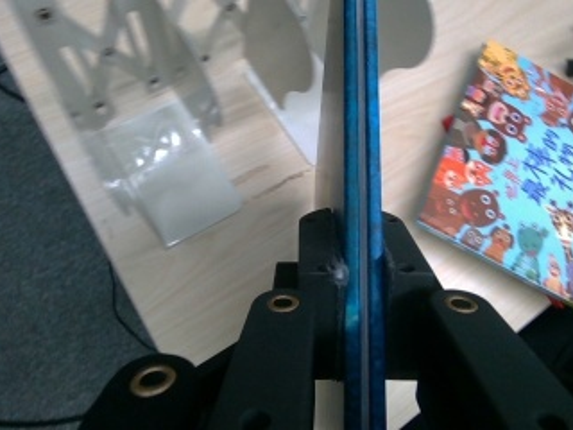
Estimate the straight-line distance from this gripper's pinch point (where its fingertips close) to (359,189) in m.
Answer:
0.030

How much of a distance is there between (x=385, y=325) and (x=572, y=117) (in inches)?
19.89

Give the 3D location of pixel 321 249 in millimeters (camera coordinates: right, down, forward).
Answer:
(8, 8, 89)

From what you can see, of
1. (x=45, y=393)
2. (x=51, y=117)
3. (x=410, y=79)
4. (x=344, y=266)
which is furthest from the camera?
(x=45, y=393)

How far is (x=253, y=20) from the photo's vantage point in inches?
14.27

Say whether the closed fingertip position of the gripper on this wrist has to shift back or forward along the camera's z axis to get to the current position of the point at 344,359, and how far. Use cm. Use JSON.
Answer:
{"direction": "back", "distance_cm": 3.5}

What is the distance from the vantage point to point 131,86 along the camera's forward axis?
0.405 meters

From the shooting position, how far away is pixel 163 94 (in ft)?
1.346

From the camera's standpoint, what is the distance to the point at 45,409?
887 mm

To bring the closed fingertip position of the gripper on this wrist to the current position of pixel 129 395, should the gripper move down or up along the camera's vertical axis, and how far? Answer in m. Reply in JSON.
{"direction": "down", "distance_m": 0.018}

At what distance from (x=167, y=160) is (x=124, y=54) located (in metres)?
0.103

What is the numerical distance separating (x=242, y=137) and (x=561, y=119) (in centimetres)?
37.5

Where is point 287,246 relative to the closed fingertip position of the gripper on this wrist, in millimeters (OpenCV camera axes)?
(-16, 24, 277)

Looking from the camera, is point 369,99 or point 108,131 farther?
point 108,131

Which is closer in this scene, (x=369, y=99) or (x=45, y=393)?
(x=369, y=99)

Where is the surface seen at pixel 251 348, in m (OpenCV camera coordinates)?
(-0.005, 0.021, 0.061)

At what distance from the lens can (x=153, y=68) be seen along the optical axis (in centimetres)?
36.5

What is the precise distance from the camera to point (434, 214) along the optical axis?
0.382 meters

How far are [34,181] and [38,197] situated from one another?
43 millimetres

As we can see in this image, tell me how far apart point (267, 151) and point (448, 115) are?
0.738 ft

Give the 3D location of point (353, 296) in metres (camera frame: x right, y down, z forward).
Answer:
(0.014, 0.017, 0.080)

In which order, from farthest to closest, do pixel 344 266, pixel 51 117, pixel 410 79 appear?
pixel 410 79 → pixel 51 117 → pixel 344 266

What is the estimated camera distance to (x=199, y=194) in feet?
1.280

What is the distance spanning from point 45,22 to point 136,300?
0.743ft

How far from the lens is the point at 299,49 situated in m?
0.355

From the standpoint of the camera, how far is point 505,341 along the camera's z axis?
2.37 inches

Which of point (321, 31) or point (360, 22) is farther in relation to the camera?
point (321, 31)
